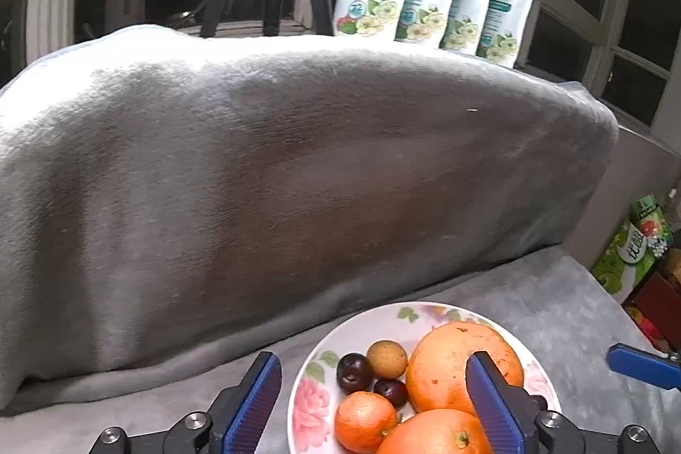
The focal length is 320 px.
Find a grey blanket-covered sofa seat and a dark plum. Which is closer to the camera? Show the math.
Grey blanket-covered sofa seat: at (177, 205), depth ≈ 12.0 cm
Dark plum: at (355, 373), depth ≈ 18.0 cm
Depths: 12.0 < 18.0
Answer: grey blanket-covered sofa seat
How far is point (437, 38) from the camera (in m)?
0.289
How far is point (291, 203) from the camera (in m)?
0.154
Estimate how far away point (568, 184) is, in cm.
28.6
